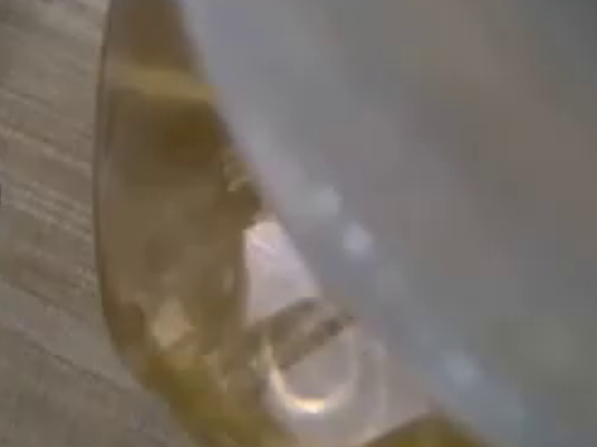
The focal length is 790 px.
Find the distance between the point at (85,151) and the camera.
A: 8 centimeters B: 17 centimeters
B
What's the length of the vector from the point at (51,421) to the point at (20,44)?
A: 18 centimeters B: 8 centimeters
B
Camera distance of the point at (51,421)?
A: 2 centimeters B: 9 centimeters C: 17 centimeters D: 5 centimeters
C
is the point at (20,409) closer than 34 centimeters to the camera
A: No B: Yes
B
Where along the depth axis is the point at (47,424), counting from the camera?
A: 17 centimeters B: 29 centimeters
A
How far away does the point at (20,44) sit from the point where this was shot?
A: 12 centimeters B: 17 centimeters C: 24 centimeters D: 34 centimeters
B
From the point at (47,424), how far is the point at (85,151)?
A: 10 centimeters B: 18 centimeters C: 6 centimeters
C
So how far away from us is the point at (10,76) in this picture?
A: 17 centimeters B: 10 centimeters
A
